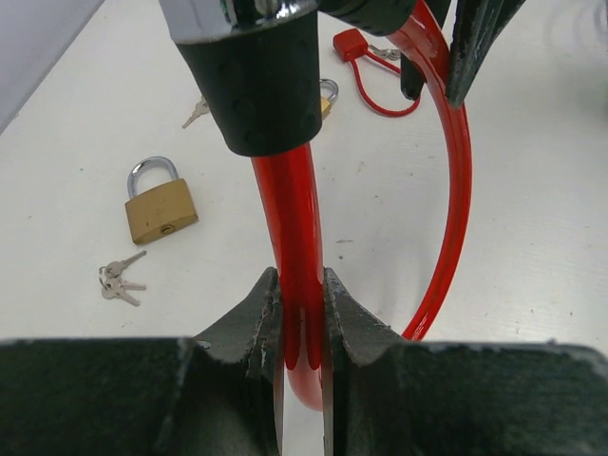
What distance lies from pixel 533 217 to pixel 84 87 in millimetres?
560

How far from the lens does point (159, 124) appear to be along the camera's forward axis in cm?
44.7

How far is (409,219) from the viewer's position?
0.349 m

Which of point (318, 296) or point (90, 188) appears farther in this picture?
point (90, 188)

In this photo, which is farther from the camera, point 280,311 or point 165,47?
point 165,47

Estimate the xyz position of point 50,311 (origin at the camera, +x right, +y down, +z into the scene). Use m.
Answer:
(-0.244, 0.076, 0.355)

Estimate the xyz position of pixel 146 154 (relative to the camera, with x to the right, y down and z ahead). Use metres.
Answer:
(-0.182, -0.089, 0.429)

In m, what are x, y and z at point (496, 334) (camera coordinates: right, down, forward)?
(0.153, 0.082, 0.295)

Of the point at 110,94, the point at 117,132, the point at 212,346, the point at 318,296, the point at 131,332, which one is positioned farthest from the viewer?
the point at 110,94

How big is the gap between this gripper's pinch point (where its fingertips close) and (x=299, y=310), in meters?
0.043

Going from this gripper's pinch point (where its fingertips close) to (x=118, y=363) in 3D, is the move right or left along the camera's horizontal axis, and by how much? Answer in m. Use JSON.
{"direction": "left", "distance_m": 0.017}

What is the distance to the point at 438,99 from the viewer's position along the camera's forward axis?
0.151 m

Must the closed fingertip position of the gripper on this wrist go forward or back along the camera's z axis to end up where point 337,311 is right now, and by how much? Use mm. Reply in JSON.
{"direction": "back", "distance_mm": 52}

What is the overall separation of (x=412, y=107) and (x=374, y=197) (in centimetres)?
11.9

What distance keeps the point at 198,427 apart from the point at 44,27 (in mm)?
692

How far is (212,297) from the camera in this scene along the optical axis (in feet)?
1.116

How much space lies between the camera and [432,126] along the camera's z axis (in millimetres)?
393

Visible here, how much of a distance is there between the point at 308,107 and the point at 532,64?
45.8cm

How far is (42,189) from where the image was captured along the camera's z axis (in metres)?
0.425

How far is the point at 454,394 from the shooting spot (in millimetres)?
31

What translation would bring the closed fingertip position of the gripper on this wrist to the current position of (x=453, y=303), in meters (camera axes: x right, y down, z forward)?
(0.125, 0.042, 0.161)

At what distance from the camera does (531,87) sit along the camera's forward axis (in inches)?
15.75

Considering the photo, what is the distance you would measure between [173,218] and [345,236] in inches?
6.63

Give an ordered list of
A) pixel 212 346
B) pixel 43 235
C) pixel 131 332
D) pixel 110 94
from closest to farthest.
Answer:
pixel 212 346, pixel 131 332, pixel 43 235, pixel 110 94

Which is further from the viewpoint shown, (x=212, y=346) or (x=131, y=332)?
(x=131, y=332)

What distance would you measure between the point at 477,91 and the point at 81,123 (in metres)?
0.478

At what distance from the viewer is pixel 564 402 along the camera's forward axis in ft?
0.101
